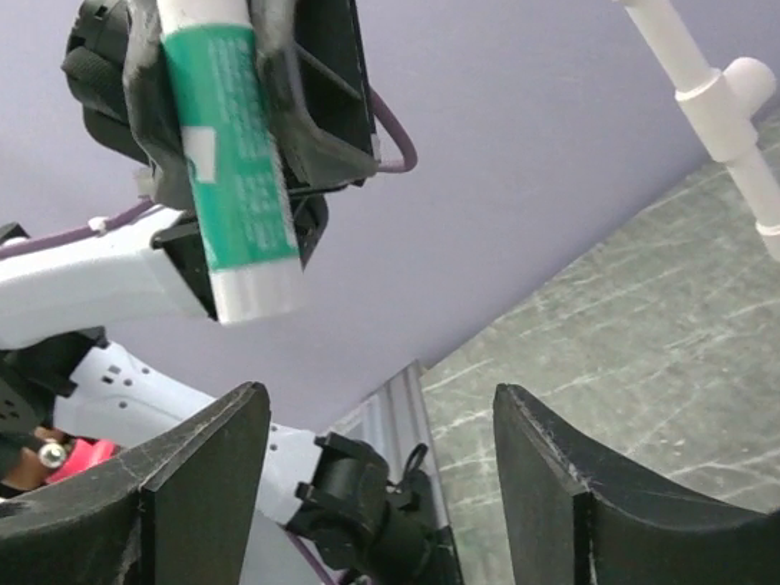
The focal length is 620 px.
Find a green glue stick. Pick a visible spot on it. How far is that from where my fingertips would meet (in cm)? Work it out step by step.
Where the fingertips would meet: pixel (382, 396), depth ≈ 14.9 cm
Green glue stick: pixel (258, 286), depth ≈ 12.3 cm
Ahead = object depth - fingertip depth = 12.3 - 14.9 = -2.6 cm
Right of the fingertips ≈ -2.4 cm
Down from the fingertips ≈ -2.5 cm
Total distance = √(ahead² + right² + down²) = √((-2.6)² + (-2.4)² + (-2.5)²) = 4.3 cm
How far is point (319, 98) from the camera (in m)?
0.18
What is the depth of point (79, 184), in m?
0.69
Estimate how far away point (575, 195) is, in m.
0.73
